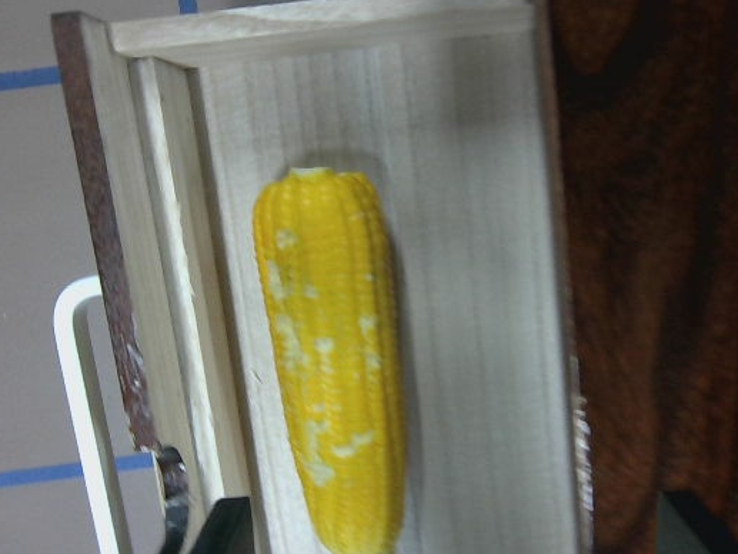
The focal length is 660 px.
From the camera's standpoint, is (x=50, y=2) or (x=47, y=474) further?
(x=47, y=474)

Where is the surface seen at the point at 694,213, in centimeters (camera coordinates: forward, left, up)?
(18.8, -9.5, 1.8)

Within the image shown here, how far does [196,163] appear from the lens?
10.16 inches

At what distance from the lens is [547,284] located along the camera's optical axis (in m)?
0.269

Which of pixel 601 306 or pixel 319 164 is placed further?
pixel 319 164

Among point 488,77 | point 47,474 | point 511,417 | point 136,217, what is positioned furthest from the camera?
point 47,474

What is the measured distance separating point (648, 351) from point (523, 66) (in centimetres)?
12.2

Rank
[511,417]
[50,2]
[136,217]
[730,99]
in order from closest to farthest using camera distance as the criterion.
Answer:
1. [730,99]
2. [136,217]
3. [511,417]
4. [50,2]

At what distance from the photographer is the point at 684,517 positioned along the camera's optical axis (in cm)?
12.9

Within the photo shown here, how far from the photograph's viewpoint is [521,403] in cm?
27.8

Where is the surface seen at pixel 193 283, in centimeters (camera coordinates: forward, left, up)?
(23.9, 6.2, -0.2)

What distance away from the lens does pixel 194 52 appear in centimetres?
22.6

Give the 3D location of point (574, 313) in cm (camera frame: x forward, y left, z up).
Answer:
(19.4, -6.1, -1.1)

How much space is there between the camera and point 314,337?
22.8cm

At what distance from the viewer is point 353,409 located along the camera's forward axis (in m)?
0.234

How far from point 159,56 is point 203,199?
0.193 ft

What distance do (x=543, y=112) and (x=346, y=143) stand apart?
0.092 metres

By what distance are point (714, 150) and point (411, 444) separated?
0.542 ft

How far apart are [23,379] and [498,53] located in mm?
342

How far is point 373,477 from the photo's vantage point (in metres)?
0.245

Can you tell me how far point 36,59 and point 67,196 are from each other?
78 mm

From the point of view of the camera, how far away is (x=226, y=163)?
26.4 cm

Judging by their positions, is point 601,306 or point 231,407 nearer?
point 601,306
